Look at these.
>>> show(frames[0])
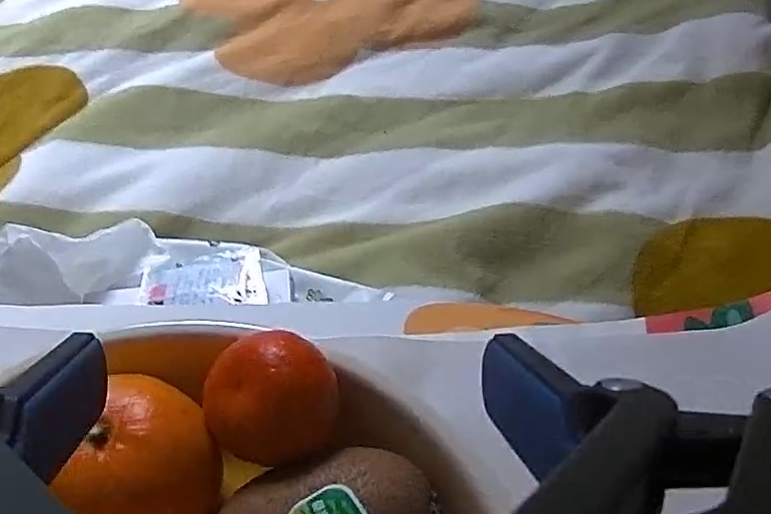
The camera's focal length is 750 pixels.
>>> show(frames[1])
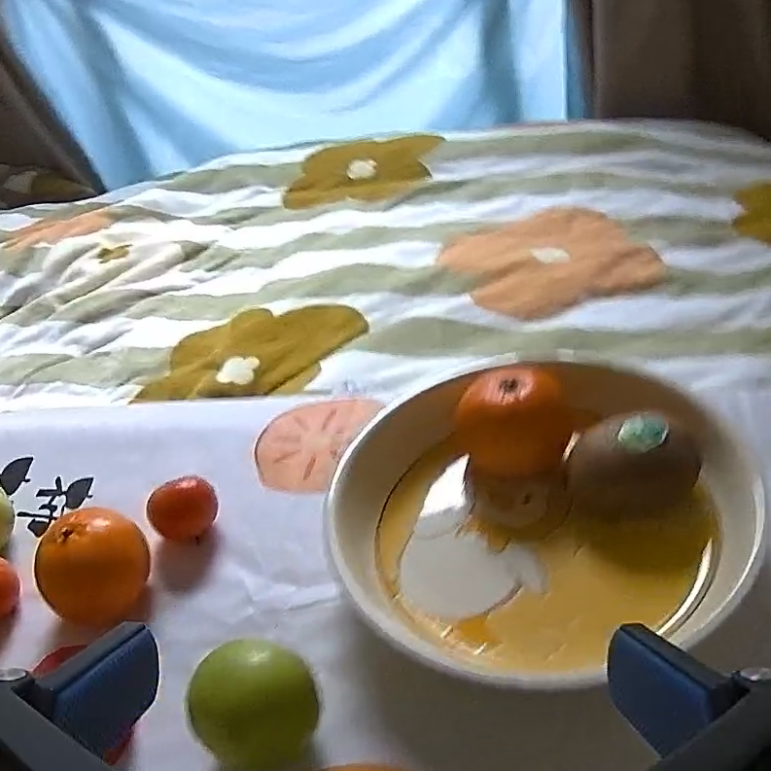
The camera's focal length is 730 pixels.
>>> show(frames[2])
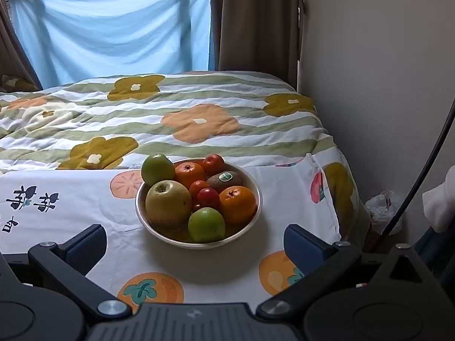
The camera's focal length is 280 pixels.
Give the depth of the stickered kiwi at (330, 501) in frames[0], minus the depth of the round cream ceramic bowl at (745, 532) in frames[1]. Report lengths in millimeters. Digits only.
-106
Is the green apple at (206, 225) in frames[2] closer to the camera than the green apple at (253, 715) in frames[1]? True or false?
false
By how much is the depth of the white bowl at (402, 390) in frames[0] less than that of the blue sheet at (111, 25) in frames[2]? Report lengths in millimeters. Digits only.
1322
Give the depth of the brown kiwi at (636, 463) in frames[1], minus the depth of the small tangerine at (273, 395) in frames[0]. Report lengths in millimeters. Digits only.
116
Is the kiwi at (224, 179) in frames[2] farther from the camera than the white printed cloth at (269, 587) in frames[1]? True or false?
true
